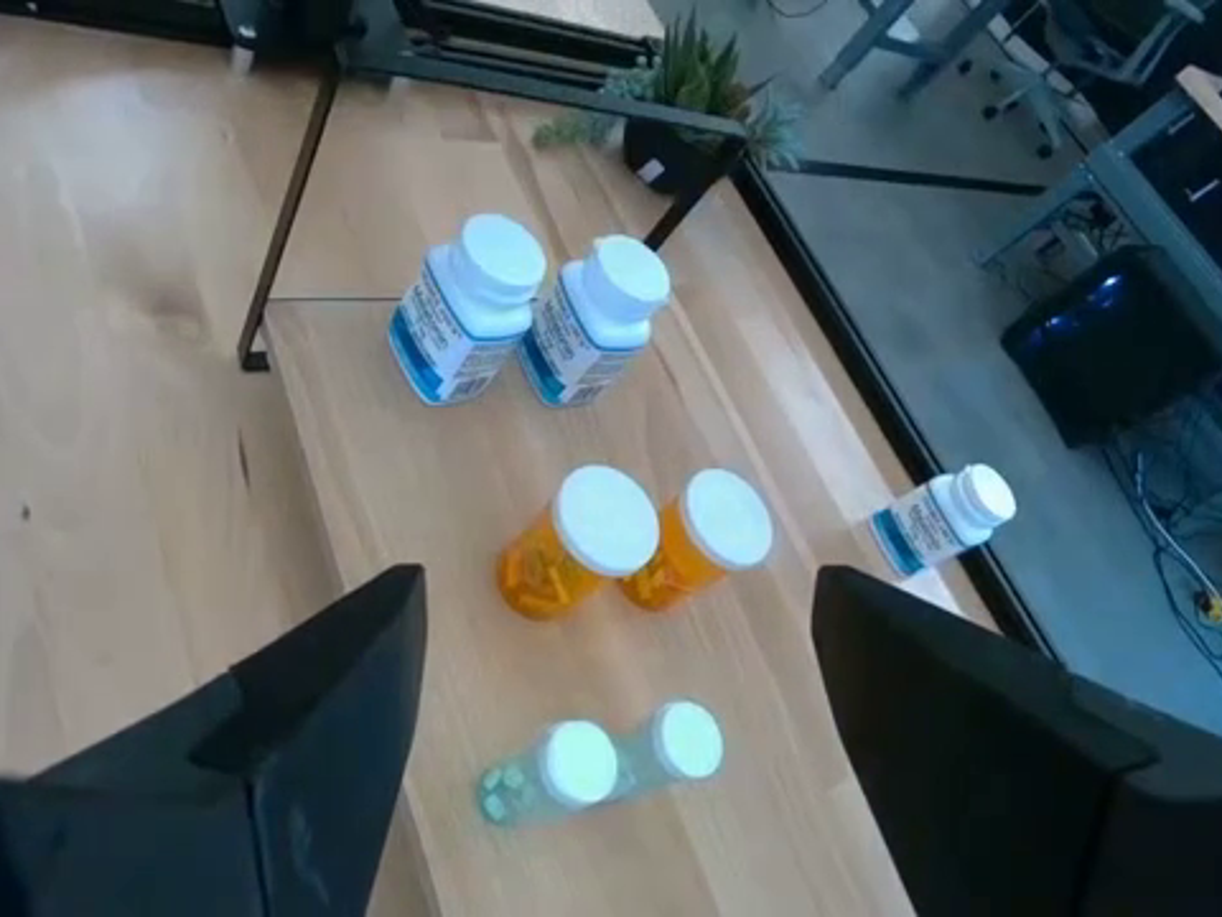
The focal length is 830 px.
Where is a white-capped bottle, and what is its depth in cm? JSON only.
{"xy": [464, 317], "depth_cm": 34.8}
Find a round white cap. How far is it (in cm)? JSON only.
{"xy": [576, 752], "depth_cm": 26.6}
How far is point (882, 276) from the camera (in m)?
2.583
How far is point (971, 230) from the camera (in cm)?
311.6
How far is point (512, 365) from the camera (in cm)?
42.9
